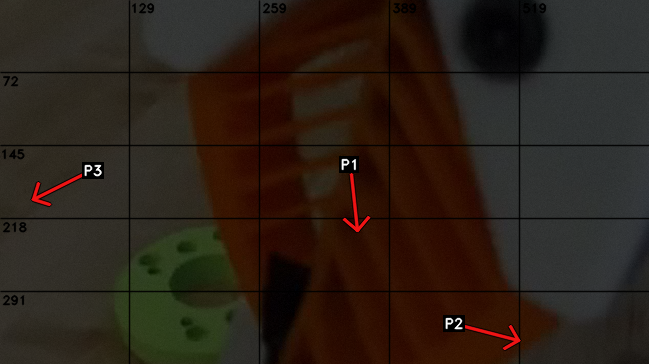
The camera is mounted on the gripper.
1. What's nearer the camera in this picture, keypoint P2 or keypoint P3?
Keypoint P2
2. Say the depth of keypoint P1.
0.127 metres
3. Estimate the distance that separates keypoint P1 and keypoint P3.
0.369 metres
